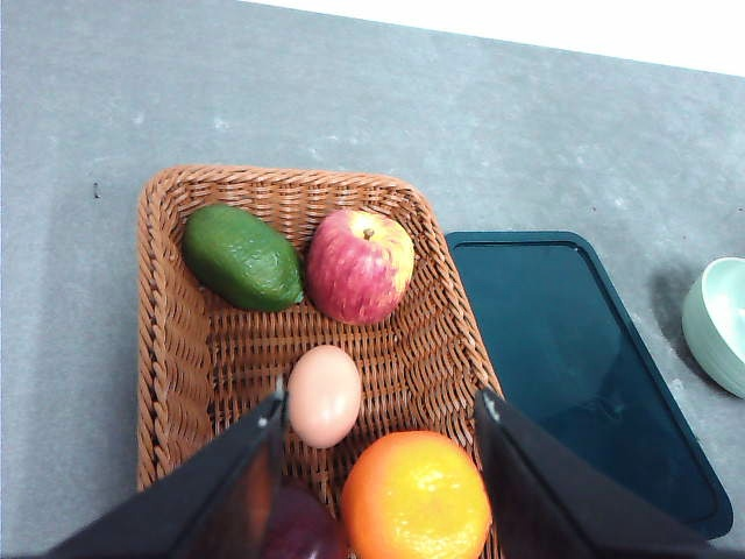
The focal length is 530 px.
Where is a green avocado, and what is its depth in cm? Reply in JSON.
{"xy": [242, 257], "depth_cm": 32.2}
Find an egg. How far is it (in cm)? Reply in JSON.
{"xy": [324, 395], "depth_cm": 29.9}
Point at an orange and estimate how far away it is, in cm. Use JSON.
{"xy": [418, 497], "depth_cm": 26.0}
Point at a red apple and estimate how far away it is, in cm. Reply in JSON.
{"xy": [359, 263], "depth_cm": 32.4}
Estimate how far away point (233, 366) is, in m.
0.34
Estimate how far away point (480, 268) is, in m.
0.46
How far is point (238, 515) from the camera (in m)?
0.09
